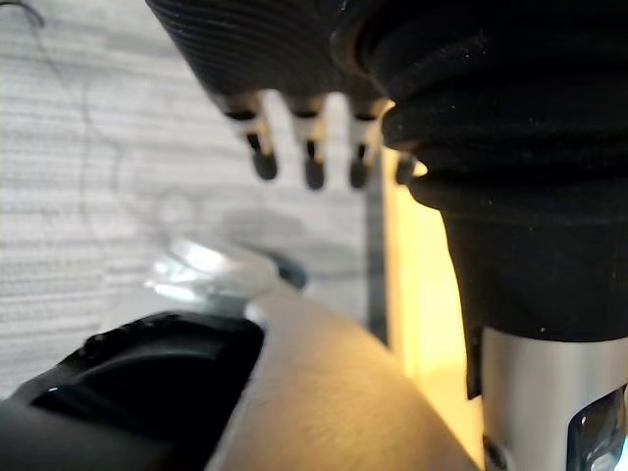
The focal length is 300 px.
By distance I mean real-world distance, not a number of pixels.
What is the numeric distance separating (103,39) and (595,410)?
736mm

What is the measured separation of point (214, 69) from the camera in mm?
88

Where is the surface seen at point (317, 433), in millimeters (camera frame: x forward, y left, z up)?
(63, 1, -40)

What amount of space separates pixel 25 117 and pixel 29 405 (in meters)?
0.614

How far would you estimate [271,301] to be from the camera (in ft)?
0.349

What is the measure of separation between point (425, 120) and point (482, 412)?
0.270ft

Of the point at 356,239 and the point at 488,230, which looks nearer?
the point at 488,230

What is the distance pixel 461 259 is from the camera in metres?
0.069

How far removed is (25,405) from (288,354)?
0.059 metres

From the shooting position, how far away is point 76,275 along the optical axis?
477 millimetres

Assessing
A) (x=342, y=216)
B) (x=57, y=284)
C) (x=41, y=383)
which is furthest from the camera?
(x=342, y=216)

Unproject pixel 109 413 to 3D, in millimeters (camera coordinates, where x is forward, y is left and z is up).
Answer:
(82, 59, -47)

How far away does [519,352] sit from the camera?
0.068 meters

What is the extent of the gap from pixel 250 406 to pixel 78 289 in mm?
557

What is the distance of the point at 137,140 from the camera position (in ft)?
1.710

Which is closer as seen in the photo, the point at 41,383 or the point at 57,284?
the point at 41,383

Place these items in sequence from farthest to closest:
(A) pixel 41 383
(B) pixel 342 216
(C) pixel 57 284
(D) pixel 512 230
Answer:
(B) pixel 342 216, (C) pixel 57 284, (A) pixel 41 383, (D) pixel 512 230

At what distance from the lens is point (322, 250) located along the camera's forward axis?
2.021 ft

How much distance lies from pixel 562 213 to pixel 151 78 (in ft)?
2.174

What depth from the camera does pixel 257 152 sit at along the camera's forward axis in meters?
0.156

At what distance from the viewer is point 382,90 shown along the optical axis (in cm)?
7.5

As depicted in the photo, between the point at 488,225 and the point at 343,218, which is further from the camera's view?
the point at 343,218

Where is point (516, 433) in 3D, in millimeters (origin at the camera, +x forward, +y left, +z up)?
(80, -52, -50)
